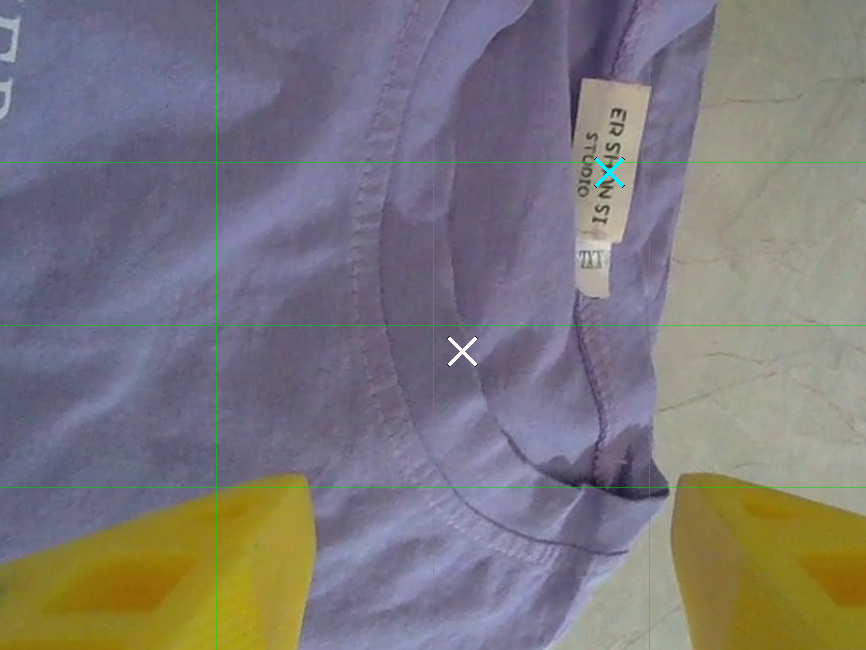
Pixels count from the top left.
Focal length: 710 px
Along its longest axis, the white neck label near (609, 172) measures 57 millimetres.
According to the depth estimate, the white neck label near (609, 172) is 187 millimetres from the camera.
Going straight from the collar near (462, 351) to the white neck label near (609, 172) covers 61 millimetres.
